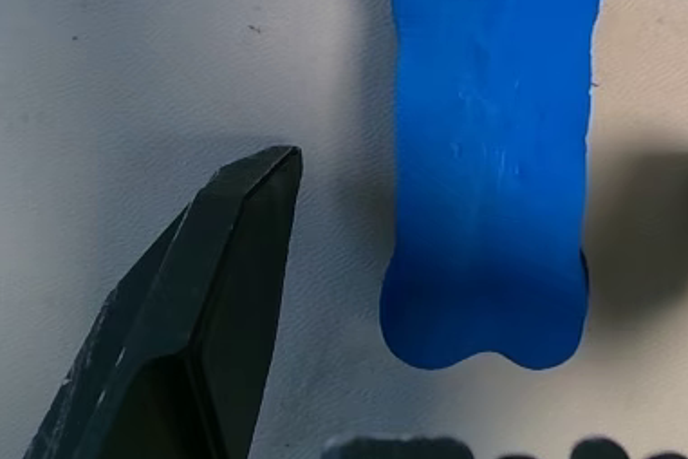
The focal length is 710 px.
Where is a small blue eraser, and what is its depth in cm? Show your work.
Position in the image: (492, 174)
Endpoints: (396, 144), (585, 150)
Size in pixels = √((585 − 396)² + (150 − 144)²) = 189 px
Actual size ≈ 2.8 cm
Depth = focal length × actual size / size in pixels = 710 × 2.8 / 189 = 10.5 cm
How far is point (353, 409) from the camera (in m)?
0.118
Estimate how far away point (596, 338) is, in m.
0.116
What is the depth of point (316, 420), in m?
0.119
